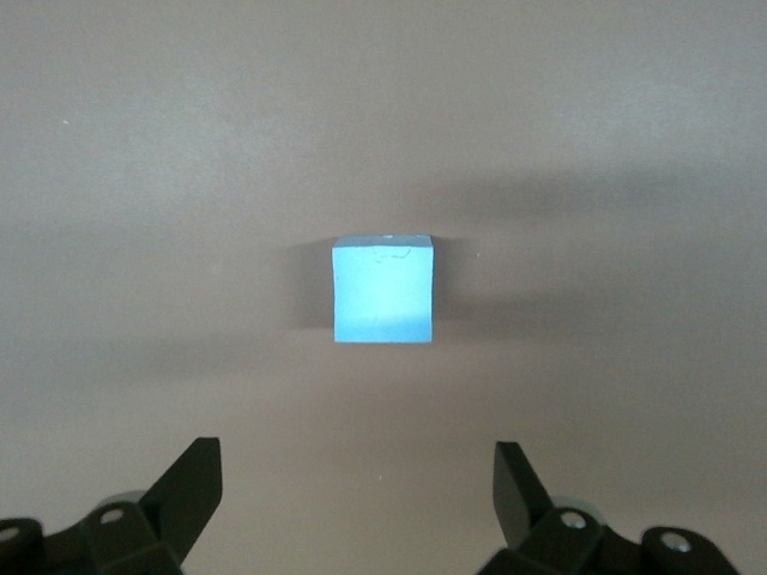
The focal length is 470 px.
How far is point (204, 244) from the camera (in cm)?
33.2
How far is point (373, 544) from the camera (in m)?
0.39
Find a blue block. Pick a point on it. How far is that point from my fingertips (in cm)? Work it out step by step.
Where the fingertips would meet: pixel (358, 468), depth ≈ 16.4 cm
Blue block: pixel (381, 272), depth ≈ 27.2 cm
Ahead = object depth - fingertip depth = 27.2 - 16.4 = 10.8 cm
Right of the fingertips ≈ 0.7 cm
Down from the fingertips ≈ -7.4 cm
Distance = √(ahead² + right² + down²) = √(10.8² + 0.7² + (-7.4)²) = 13.1 cm
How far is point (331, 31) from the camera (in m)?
0.30
